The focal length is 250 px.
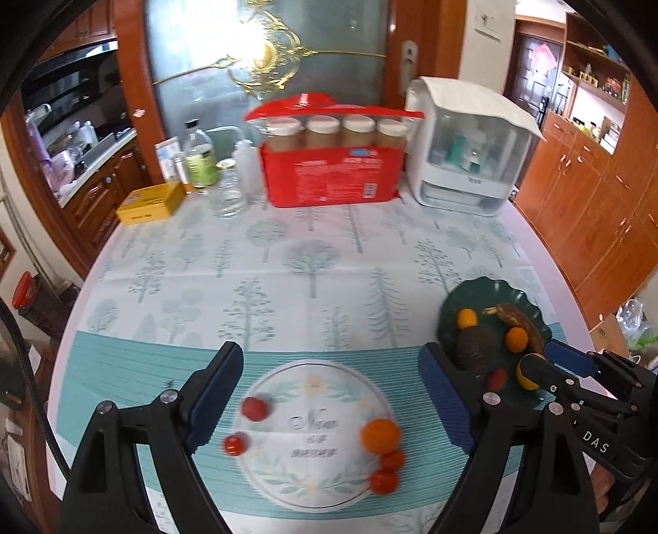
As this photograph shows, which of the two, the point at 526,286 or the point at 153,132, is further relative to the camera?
the point at 153,132

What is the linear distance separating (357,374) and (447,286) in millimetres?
221

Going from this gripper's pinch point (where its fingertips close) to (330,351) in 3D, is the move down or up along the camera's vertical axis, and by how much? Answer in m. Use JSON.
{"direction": "down", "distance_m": 0.065}

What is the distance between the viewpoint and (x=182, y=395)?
0.072 m

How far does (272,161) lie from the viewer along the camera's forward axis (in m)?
0.421

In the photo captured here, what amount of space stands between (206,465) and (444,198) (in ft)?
2.204

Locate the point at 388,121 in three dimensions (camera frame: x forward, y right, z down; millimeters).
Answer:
(404, 117, -298)

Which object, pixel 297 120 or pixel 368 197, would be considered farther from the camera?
pixel 368 197

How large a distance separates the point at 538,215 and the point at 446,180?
1.867 m

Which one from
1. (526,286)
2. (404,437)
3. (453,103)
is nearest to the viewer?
(404,437)

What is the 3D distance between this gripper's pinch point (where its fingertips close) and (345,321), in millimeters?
236

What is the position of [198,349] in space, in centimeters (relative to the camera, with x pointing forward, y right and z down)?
(32.6, -18.9, 10.5)

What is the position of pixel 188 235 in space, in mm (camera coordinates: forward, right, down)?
(475, -294, -91)

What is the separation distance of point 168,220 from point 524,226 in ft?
3.035

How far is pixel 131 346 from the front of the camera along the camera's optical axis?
1.040 ft

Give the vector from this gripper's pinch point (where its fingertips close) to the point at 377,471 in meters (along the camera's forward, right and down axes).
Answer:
(0.094, 0.058, 0.187)

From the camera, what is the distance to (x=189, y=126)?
0.443m

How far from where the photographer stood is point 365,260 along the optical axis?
43.6 centimetres

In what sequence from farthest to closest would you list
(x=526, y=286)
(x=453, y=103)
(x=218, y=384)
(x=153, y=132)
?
1. (x=153, y=132)
2. (x=526, y=286)
3. (x=453, y=103)
4. (x=218, y=384)

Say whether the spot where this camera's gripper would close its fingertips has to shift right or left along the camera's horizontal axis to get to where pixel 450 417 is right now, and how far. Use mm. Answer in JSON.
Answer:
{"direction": "right", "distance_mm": 45}

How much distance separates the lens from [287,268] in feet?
1.388

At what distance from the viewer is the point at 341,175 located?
0.466 metres

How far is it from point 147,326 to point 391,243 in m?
0.466

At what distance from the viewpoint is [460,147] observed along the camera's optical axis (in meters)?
0.424

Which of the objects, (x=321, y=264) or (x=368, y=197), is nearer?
(x=321, y=264)

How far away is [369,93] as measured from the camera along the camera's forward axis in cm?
51.1

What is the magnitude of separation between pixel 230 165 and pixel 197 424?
60.0 centimetres
